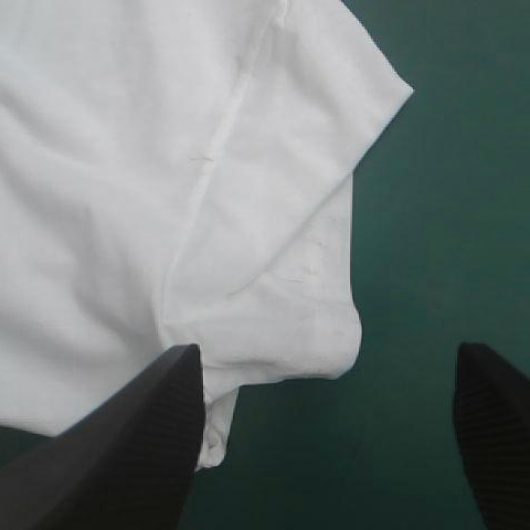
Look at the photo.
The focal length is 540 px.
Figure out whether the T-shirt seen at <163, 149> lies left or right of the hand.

left

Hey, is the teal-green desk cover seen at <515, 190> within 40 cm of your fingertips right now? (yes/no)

yes

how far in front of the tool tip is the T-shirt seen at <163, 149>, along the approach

around 0.170 m

